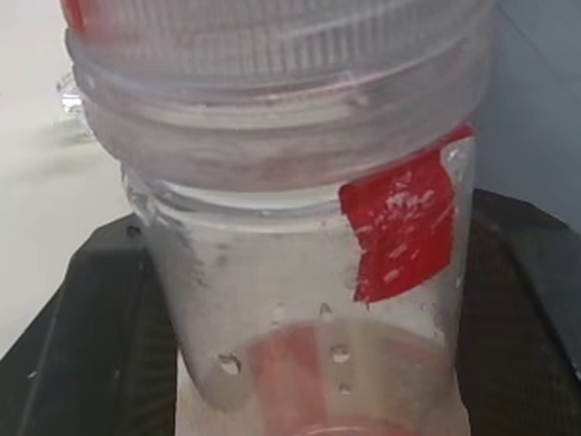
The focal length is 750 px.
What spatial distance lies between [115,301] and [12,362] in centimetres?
1.0

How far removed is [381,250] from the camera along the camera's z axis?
0.065 m

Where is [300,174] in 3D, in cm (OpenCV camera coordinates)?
(0.1, -0.3, 5.8)

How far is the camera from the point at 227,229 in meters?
0.063

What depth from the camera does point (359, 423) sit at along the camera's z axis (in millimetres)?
83

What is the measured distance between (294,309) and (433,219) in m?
0.015

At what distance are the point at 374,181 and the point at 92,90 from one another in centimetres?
2.3

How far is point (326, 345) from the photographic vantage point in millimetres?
72

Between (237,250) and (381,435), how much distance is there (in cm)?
3.2

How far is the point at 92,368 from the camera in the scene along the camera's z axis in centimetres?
6.3

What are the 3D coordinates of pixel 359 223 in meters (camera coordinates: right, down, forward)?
(0.005, 0.000, 0.063)

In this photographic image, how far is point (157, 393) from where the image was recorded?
7.2 centimetres

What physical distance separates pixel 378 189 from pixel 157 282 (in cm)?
2.6

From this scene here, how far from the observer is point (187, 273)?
7.0 cm

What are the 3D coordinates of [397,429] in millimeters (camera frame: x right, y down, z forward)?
(11, 22, 84)

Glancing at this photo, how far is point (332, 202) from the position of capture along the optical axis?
0.199 ft

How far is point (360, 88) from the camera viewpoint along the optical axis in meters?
0.054
